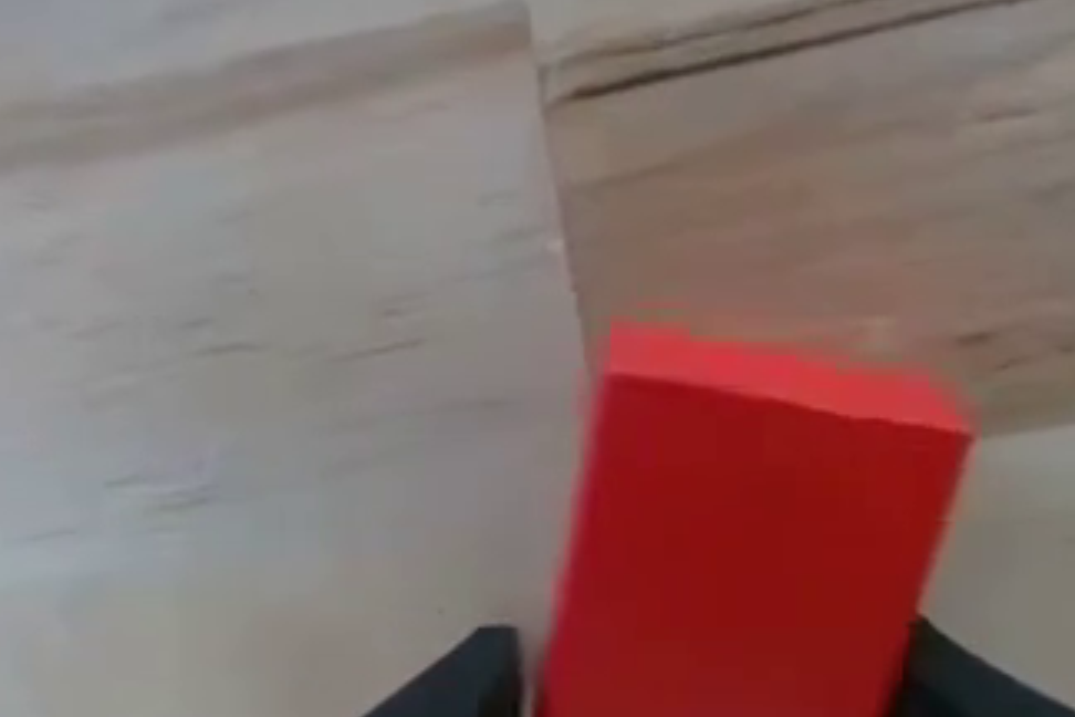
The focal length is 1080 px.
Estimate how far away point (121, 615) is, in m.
0.10
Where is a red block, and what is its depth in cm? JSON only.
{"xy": [771, 476], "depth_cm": 7.9}
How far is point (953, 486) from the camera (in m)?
0.08
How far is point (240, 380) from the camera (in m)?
0.09
